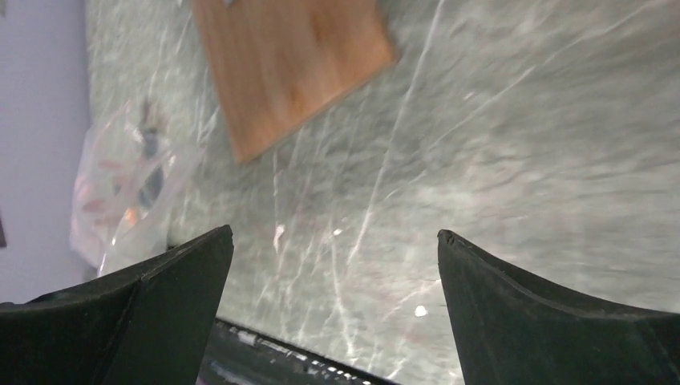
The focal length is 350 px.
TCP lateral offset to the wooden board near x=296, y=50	45 millimeters left
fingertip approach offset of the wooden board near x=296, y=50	249 millimeters
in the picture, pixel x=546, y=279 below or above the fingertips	below
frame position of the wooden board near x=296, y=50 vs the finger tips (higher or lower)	higher
